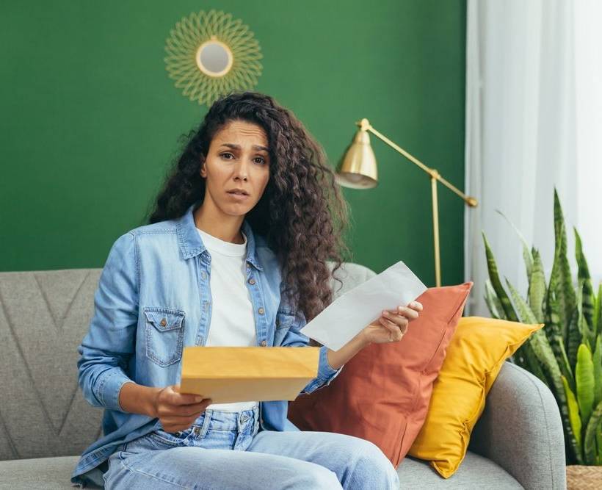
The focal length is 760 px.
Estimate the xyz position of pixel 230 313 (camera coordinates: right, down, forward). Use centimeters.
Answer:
(-16, 15, 170)

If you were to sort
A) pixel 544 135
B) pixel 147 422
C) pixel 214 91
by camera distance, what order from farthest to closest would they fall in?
pixel 214 91, pixel 544 135, pixel 147 422

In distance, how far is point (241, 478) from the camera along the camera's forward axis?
1364mm

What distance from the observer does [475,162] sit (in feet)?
10.0

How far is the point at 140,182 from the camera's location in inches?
121

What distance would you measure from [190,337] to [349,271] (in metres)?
0.89

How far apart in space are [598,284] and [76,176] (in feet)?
6.53

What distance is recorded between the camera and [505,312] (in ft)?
7.62

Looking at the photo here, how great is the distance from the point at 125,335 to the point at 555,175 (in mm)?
1643

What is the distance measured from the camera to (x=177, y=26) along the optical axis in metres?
3.08

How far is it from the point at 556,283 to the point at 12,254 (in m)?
2.04

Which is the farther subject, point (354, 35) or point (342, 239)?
point (354, 35)

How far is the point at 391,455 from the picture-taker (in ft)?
5.95

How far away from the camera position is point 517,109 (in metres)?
2.78

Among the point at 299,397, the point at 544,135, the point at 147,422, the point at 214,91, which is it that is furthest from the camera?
the point at 214,91

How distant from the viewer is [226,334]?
167 centimetres

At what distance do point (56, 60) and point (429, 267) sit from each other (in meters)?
1.74

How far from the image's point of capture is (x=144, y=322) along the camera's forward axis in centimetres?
160

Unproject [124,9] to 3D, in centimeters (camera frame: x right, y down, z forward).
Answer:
(-71, -95, 304)

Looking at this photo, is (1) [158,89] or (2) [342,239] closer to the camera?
(2) [342,239]

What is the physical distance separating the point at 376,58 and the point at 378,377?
67.0 inches

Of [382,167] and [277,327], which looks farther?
[382,167]

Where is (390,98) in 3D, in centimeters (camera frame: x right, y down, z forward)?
(37, -61, 317)
